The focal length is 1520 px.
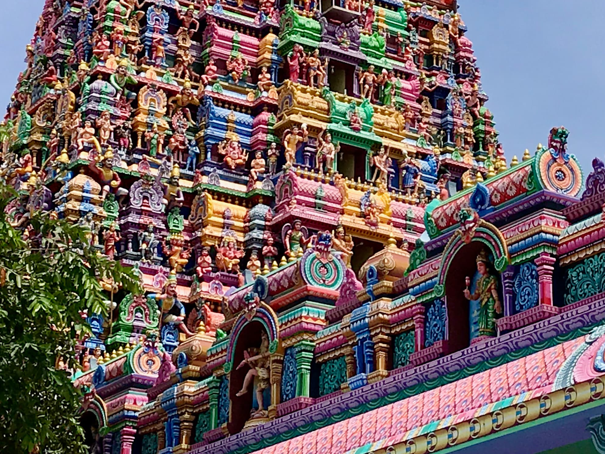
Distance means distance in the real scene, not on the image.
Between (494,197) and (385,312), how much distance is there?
2047 millimetres

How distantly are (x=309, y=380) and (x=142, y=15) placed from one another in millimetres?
14719

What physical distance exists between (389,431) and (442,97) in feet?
63.3

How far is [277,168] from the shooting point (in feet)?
96.3

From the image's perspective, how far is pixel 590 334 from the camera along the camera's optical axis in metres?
13.1

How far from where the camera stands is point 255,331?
62.8 ft

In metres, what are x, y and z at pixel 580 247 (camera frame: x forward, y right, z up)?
(14.21, 2.61, -0.20)

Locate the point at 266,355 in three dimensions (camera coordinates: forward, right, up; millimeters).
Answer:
(18644, -440, -1558)

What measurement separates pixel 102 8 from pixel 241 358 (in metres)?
13.3

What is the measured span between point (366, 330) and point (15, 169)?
52.7ft

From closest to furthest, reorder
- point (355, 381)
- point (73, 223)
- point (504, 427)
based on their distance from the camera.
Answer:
1. point (504, 427)
2. point (355, 381)
3. point (73, 223)

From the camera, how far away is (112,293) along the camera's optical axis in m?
27.3

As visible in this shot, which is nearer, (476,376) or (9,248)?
(476,376)

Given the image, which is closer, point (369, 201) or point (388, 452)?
point (388, 452)

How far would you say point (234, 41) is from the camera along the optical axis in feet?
102

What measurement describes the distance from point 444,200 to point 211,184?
1292cm

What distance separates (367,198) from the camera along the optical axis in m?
28.4

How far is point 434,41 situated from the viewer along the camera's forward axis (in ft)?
111

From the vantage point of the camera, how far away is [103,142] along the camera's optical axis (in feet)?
95.3

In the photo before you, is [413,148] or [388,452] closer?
[388,452]

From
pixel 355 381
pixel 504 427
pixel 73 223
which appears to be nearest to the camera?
pixel 504 427

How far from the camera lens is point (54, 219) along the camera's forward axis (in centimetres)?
1858

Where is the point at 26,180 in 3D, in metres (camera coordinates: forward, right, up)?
(30.50, -5.45, 0.93)
